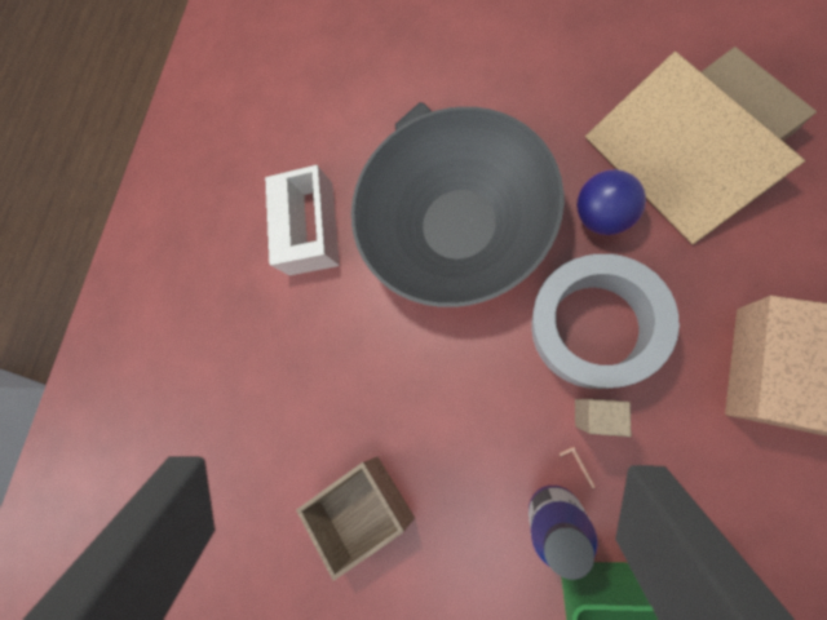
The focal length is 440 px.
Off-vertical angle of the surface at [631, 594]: 0°
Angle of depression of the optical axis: 73°
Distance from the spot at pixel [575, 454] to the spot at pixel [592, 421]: 8.5 cm
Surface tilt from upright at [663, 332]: 90°
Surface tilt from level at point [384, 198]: 42°
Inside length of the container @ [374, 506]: 6.7 cm
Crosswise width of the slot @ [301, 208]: 3.0 cm
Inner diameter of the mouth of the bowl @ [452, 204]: 18.7 cm
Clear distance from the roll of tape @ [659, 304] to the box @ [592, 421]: 1.1 cm
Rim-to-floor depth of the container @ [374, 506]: 4.1 cm
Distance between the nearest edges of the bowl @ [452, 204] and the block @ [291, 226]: 3.9 cm
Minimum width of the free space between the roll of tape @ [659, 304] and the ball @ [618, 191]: 2.6 cm
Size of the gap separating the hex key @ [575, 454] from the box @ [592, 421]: 1.7 cm
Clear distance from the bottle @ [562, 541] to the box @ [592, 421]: 5.3 cm
